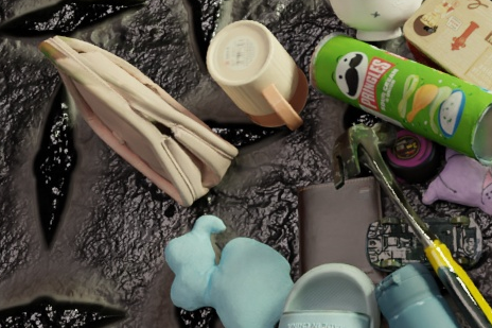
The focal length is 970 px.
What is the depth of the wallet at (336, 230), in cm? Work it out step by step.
Edges: (371, 177), (371, 280)
True span ~ 11.0 cm
Span in pixels = 280 - 177 = 103 px
Distance from the camera = focal length * true span / span in pixels = 970 * 11.0 / 103 = 103.6 cm
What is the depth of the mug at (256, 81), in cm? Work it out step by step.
Edges: (219, 30), (301, 124)
True span ~ 13.8 cm
Span in pixels = sqrt((301 - 219)**2 + (124 - 30)**2) = 125 px
Distance from the camera = focal length * true span / span in pixels = 970 * 13.8 / 125 = 107.1 cm
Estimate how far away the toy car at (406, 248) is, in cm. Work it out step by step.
Edges: (366, 248), (483, 240)
True span ~ 12.0 cm
Span in pixels = sqrt((483 - 366)**2 + (248 - 240)**2) = 117 px
Distance from the camera = focal length * true span / span in pixels = 970 * 12.0 / 117 = 99.5 cm
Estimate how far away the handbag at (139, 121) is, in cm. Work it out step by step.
Edges: (41, 42), (218, 184)
True span ~ 24.2 cm
Span in pixels = sqrt((218 - 41)**2 + (184 - 42)**2) = 227 px
Distance from the camera = focal length * true span / span in pixels = 970 * 24.2 / 227 = 103.4 cm
